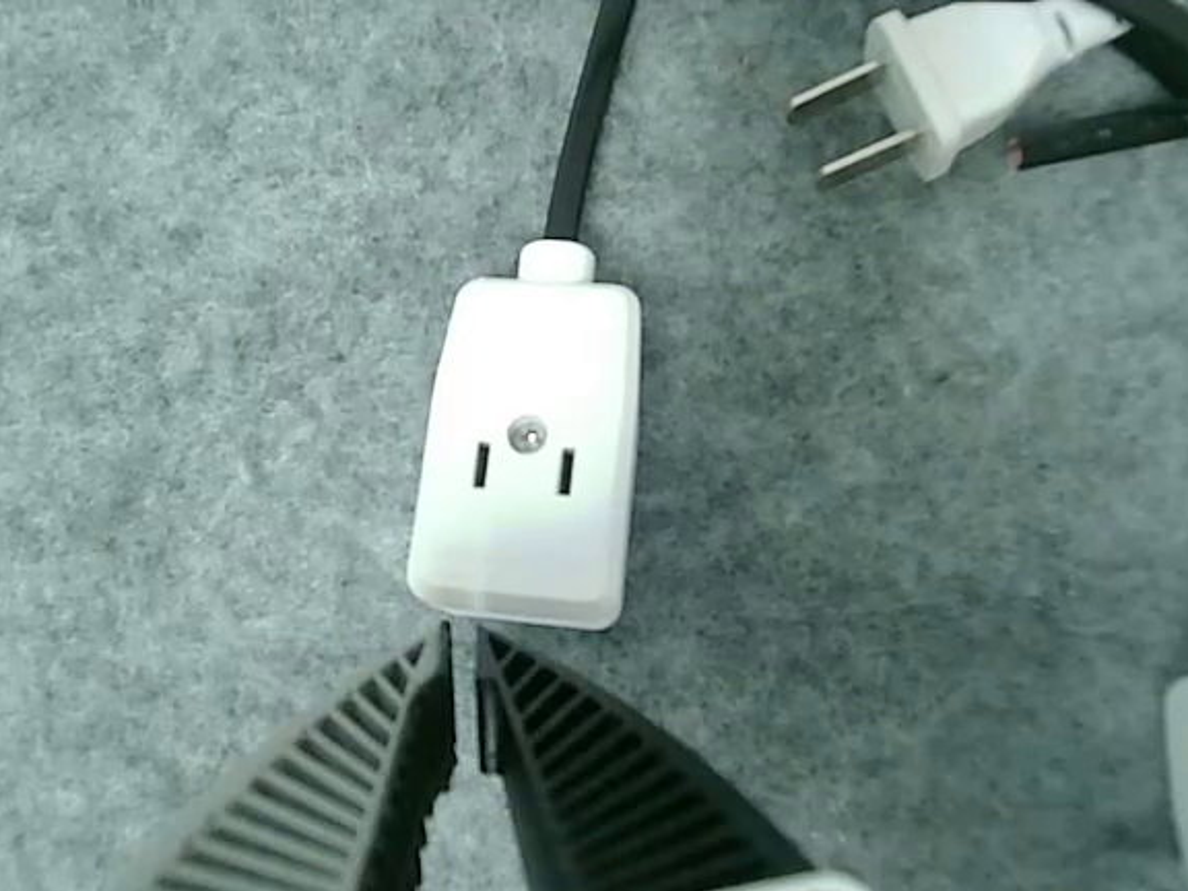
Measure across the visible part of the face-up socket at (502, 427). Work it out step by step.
True span ≈ 3.0 cm
Edge pixels: (429, 419), (636, 442)
Apparent span = √((636 − 429)² + (442 − 419)²) = 208 px
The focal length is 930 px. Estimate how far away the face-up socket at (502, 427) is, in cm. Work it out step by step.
Distance from the camera = focal length × true span / apparent span = 930 × 3.0 / 208 = 13.4 cm
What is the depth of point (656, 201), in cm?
15.2
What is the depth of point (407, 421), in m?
0.155
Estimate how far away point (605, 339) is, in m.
0.132
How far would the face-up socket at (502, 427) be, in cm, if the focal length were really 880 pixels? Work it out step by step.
Distance from the camera = focal length × true span / apparent span = 880 × 3.0 / 208 = 12.7 cm
